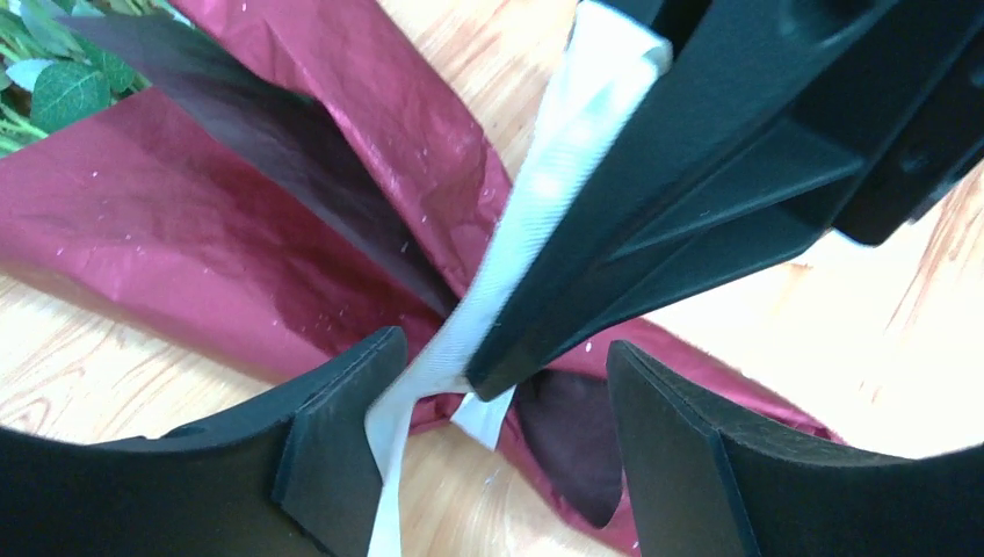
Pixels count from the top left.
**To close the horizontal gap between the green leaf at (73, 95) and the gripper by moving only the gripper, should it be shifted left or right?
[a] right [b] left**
b

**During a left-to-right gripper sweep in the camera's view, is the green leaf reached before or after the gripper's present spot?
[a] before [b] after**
a

